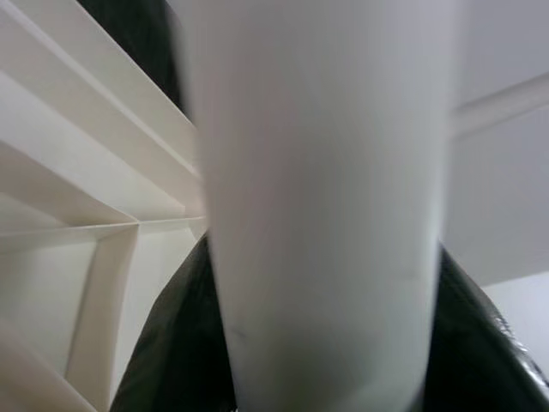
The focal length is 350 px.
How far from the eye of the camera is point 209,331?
6.1cm

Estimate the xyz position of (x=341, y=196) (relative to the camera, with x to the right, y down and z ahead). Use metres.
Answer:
(0.011, -0.001, 0.060)

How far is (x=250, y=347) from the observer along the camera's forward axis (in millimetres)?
63

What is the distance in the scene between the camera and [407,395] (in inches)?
2.37

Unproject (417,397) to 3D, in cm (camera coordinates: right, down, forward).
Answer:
(2.4, 3.5, 6.1)

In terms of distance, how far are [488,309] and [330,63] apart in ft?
0.168

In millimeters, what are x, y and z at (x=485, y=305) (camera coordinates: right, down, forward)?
(38, 19, 63)

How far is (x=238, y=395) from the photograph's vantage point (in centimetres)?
6.2

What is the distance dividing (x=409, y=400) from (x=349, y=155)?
1.71 inches

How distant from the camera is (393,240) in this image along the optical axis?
0.218 ft

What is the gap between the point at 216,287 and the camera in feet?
0.212

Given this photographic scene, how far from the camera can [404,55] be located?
0.061m

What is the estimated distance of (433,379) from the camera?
0.063 meters

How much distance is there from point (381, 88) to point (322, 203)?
0.021 meters

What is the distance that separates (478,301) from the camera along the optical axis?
0.208 feet

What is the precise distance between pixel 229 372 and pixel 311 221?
0.031 metres
